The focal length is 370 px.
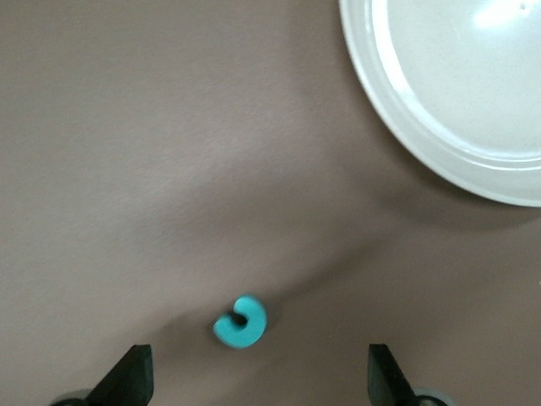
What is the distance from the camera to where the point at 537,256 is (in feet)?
0.638

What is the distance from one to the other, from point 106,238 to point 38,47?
0.095 m

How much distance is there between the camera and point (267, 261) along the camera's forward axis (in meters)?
0.188

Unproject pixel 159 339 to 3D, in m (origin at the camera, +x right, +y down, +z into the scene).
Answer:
(-0.056, 0.069, 0.186)

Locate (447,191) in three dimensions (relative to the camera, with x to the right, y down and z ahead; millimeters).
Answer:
(93, -6, 191)

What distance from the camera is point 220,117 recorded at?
0.184 m

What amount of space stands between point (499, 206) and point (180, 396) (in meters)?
0.196

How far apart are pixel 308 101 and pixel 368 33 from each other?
0.135 feet

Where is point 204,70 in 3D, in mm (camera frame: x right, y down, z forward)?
(-32, -64, 183)

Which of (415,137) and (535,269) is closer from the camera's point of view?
(415,137)

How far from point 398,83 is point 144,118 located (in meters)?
0.124

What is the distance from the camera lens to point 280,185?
187mm

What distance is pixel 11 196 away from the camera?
0.180 m

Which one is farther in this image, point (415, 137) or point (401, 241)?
point (401, 241)

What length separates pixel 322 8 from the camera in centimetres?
18.4

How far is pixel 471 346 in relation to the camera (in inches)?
7.65

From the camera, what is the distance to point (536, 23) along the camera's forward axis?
184mm

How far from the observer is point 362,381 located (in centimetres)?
19.2

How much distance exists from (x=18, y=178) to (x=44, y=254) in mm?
38

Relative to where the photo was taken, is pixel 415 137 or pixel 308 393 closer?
pixel 415 137

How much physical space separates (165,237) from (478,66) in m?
0.180
